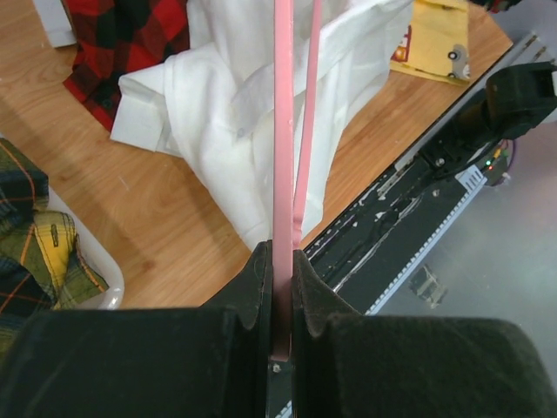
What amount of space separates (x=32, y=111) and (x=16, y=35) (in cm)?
10.0

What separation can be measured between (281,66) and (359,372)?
116mm

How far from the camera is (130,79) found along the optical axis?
0.386m

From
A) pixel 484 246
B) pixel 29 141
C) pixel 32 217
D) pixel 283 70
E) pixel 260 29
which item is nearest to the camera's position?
pixel 283 70

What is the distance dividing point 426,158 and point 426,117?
0.242 feet

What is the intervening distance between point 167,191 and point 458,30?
0.571m

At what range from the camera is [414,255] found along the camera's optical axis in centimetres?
50.0

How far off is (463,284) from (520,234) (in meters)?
0.153

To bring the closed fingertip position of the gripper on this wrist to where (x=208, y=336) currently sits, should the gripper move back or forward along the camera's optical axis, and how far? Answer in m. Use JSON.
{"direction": "back", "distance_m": 0.117}

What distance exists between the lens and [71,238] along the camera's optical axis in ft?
0.902

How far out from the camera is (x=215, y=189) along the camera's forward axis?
385 mm

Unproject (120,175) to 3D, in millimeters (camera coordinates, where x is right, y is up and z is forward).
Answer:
(-199, 45, 411)

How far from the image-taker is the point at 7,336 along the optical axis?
0.259 m

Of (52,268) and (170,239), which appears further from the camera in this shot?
(170,239)

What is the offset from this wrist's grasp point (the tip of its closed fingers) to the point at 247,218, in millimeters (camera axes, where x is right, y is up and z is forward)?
(-39, 12, 223)

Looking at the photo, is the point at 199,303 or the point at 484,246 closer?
the point at 199,303

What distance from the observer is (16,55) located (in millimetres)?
404

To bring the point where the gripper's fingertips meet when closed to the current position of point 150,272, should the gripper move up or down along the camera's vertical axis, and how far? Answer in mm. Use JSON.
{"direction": "down", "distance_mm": 52}

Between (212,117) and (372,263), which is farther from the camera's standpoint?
(372,263)

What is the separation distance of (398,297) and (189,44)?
1.470 ft

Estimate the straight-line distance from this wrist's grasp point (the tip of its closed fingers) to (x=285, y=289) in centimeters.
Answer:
5.0

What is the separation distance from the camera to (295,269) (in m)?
0.112

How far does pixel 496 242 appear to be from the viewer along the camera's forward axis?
21.59 inches

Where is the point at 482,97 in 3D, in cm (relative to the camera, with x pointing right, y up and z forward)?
(35.1, 20.3, 59.4)

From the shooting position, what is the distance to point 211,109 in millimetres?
410

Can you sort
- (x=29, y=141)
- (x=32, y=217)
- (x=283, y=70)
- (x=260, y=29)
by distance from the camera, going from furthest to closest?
(x=260, y=29), (x=29, y=141), (x=32, y=217), (x=283, y=70)

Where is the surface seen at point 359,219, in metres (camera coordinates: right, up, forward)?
(0.108, -0.010, 0.490)
